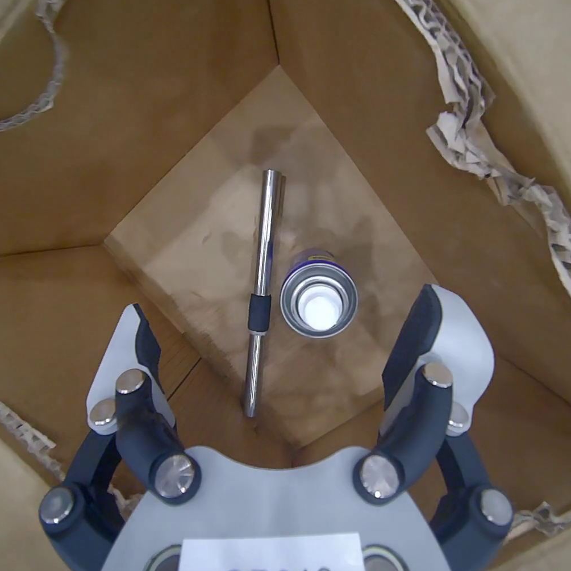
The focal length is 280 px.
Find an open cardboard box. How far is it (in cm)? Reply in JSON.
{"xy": [37, 216], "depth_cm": 16.1}
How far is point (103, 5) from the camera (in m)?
0.09
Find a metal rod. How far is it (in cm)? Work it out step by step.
Location: (263, 260)
Endpoints: (249, 417), (274, 170)
Apparent size = sqrt((274 - 249)^2 + (417 - 170)^2) = 248 px
Physical size: about 22.7 cm
Depth = focal length * physical size / apparent size = 280 * 22.7 / 248 = 25.6 cm
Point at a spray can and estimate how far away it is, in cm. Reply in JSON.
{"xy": [320, 303], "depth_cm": 14.2}
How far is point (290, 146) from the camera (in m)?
0.22
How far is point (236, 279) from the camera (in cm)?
25.1
